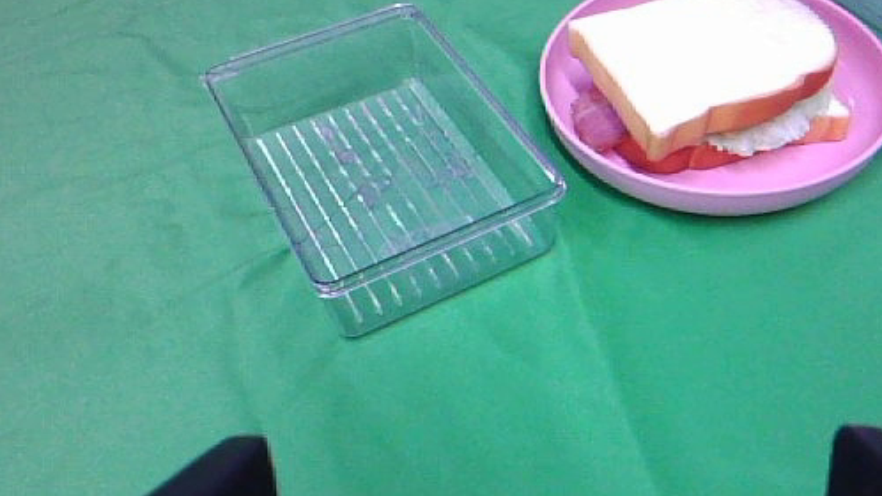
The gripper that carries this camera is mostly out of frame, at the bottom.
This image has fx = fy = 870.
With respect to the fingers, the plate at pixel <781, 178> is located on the right.
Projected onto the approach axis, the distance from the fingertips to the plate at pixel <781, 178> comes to 38 cm.
